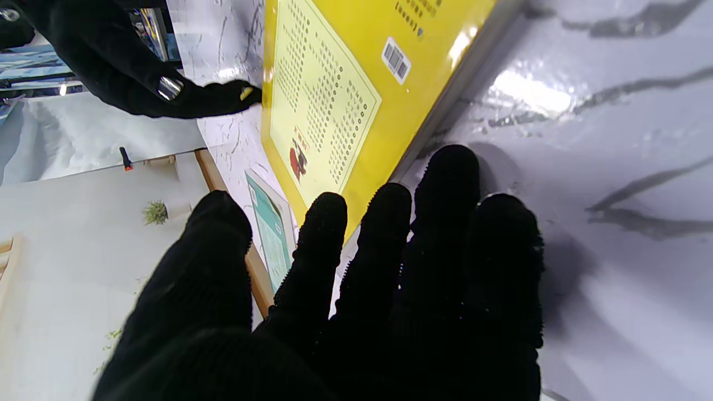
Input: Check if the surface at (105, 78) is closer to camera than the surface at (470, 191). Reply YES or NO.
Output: NO
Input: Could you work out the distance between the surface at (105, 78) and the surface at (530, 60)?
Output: Roughly 0.261 meters.
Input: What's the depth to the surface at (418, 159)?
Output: Depth: 0.124 meters.
